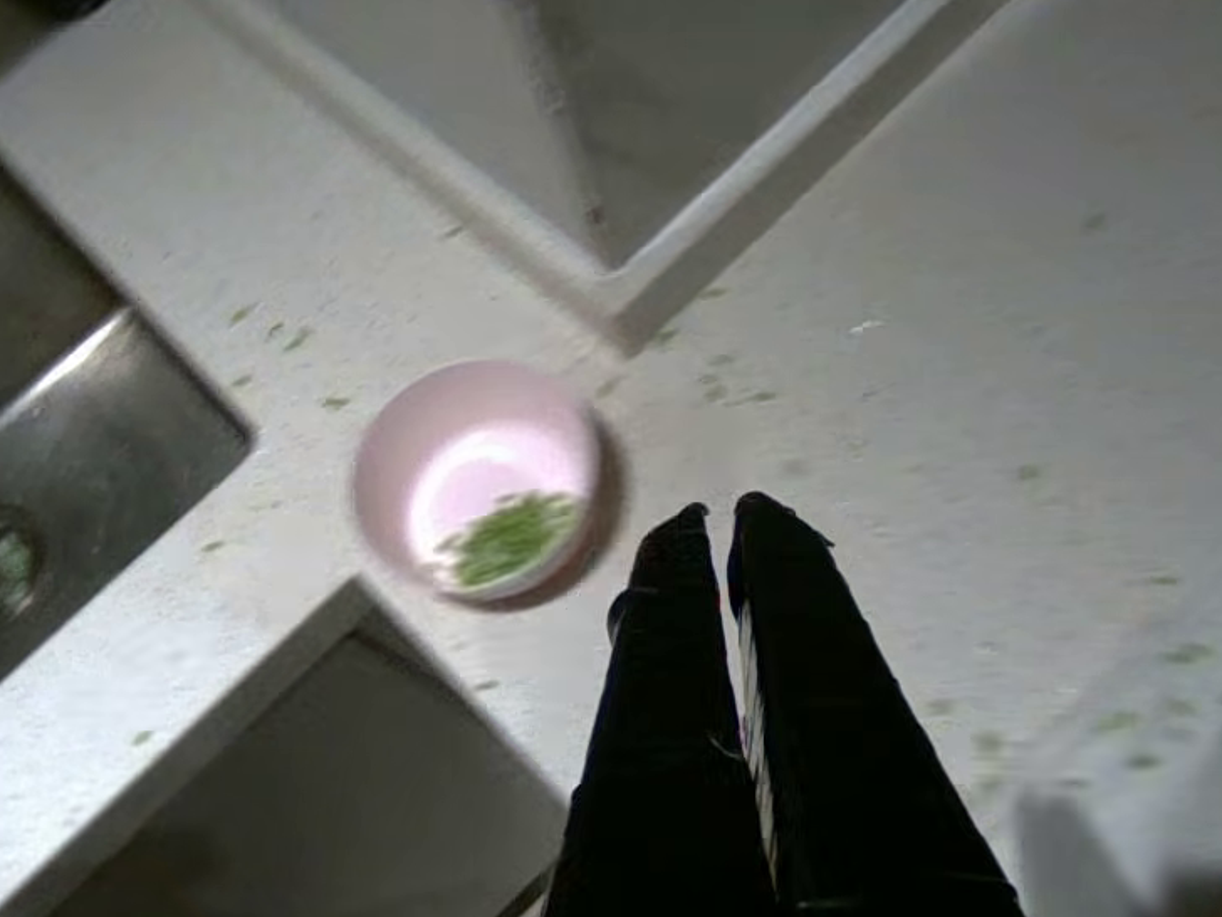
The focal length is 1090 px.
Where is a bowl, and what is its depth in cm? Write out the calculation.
Location: (472, 484)
Endpoints: (443, 591), (506, 361)
Apparent size = sqrt((506 - 443)^2 + (591 - 361)^2) = 238 px
Physical size ≈ 11.5 cm
Depth = focal length * physical size / apparent size = 1090 * 11.5 / 238 = 52.7 cm
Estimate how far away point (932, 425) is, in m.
0.515
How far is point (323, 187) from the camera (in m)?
0.631
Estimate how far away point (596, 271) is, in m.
0.525
